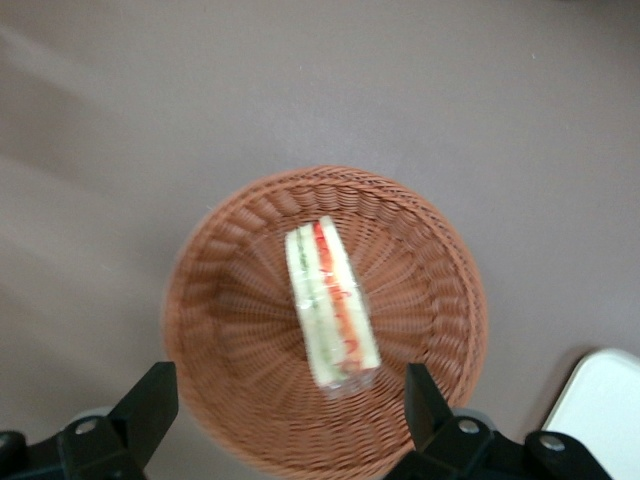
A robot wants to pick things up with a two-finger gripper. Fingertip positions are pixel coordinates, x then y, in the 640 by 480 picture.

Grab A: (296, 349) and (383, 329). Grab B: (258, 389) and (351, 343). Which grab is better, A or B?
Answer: A

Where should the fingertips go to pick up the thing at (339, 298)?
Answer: [[295, 335], [369, 298]]

